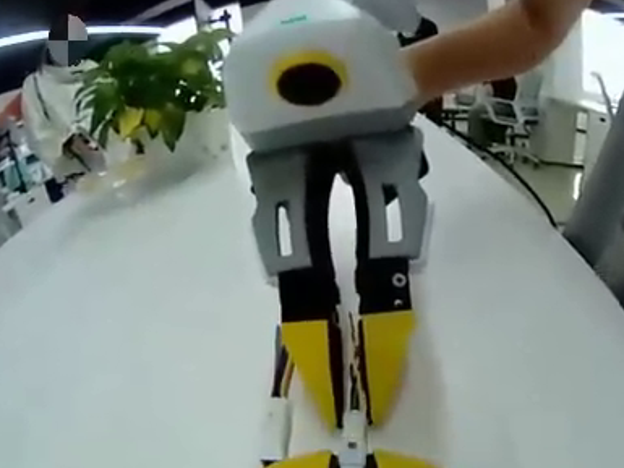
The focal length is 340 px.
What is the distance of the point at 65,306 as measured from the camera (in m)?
0.29

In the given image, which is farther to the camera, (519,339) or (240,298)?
(240,298)

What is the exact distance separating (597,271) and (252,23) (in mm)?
324

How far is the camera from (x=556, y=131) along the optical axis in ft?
8.94

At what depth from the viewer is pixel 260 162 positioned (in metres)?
0.16

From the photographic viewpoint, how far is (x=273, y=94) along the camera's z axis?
0.401ft

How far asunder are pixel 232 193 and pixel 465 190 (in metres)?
0.32

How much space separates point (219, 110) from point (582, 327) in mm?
666

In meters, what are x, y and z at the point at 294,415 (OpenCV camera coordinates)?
(-0.011, 0.087, 0.149)

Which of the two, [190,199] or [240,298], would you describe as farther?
[190,199]

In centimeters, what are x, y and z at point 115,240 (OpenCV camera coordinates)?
(-27.7, -0.2, 42.7)

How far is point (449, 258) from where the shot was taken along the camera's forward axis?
251 millimetres

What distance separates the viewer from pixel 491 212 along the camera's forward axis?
31.5 cm

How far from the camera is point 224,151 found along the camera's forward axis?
0.67 m

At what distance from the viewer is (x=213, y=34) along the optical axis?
56.4 centimetres

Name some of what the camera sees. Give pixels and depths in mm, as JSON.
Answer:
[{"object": "potted plant", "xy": [149, 86], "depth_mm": 533}, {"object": "white counter", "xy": [85, 410], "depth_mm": 165}]

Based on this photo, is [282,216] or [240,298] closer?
[282,216]

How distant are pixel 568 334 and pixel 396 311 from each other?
0.12m
